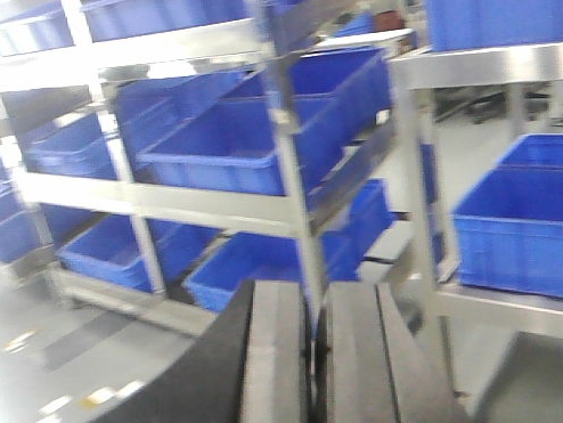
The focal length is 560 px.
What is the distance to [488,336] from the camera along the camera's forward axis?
160.9 centimetres

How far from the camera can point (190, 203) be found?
1544 mm

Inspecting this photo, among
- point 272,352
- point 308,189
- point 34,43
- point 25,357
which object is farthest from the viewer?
point 25,357

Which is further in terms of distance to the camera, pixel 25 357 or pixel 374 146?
pixel 25 357

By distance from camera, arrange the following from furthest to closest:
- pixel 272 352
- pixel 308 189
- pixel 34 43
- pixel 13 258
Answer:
pixel 13 258, pixel 34 43, pixel 308 189, pixel 272 352

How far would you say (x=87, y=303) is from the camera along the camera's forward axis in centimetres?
232.2

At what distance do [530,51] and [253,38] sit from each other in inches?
21.92

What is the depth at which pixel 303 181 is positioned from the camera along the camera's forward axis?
50.57 inches

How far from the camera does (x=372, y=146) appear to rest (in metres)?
1.537

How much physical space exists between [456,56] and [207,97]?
1.349m

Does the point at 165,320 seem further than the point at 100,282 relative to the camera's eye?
No

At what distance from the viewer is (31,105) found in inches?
84.65

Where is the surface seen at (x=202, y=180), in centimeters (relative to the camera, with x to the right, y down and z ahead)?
(-20.7, -8.1, 147.7)

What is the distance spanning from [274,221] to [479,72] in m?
0.599

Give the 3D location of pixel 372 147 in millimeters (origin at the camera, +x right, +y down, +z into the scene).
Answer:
(250, -176, 1537)

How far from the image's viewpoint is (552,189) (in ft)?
4.371

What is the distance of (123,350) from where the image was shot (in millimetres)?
1940

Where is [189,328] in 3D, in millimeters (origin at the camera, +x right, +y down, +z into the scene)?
(-289, 370, 1800)

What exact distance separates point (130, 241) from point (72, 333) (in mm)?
397

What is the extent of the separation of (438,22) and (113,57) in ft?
2.949

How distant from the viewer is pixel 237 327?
0.311 feet

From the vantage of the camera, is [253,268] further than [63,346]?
No

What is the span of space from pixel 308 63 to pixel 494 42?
995 mm
